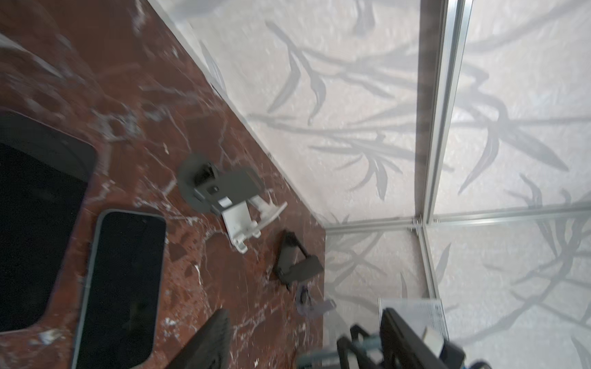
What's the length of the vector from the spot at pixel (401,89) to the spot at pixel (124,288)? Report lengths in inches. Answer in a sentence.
A string stretched from the spot at pixel (401,89) to the spot at pixel (124,288) would measure 19.9 in.
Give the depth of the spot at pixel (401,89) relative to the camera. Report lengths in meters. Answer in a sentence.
From the viewpoint of this photo, the spot at pixel (401,89) is 0.439 m away.
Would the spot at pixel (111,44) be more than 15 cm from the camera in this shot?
Yep.
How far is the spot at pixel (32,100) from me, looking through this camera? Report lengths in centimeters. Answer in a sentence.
The distance between the lens and the spot at pixel (32,100) is 20.7 cm.
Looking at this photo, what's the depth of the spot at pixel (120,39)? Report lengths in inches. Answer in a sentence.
Relative to the camera, the spot at pixel (120,39) sits at a depth of 11.1 in.
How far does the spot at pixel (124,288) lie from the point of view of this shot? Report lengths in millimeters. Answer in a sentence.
The spot at pixel (124,288) is at a depth of 245 mm.
